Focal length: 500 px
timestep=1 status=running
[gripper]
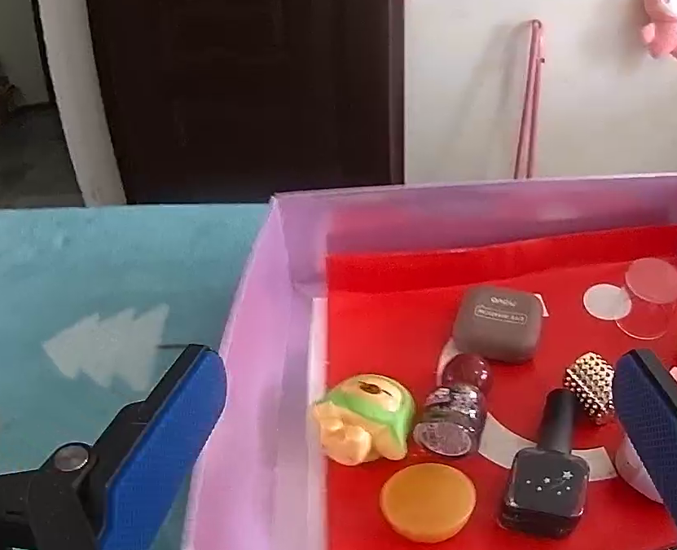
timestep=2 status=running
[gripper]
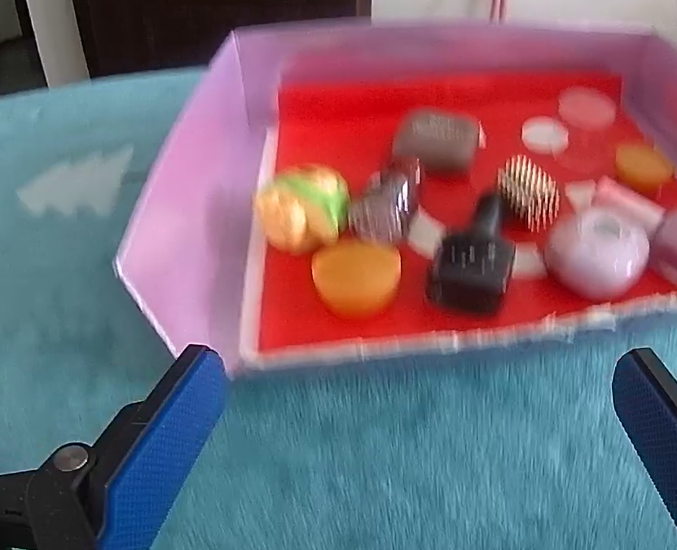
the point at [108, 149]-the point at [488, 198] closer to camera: point at [488, 198]
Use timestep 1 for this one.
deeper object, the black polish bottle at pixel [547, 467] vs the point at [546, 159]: point at [546, 159]
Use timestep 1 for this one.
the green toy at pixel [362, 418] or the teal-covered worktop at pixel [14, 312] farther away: teal-covered worktop
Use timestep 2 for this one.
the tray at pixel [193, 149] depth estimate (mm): 235
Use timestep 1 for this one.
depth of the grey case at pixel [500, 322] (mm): 255
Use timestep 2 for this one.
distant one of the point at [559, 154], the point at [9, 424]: point at [559, 154]
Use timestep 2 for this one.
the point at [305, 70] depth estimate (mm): 317
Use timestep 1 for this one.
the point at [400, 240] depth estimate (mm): 304
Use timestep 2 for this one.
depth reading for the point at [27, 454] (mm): 172
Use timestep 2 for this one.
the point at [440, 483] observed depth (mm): 158
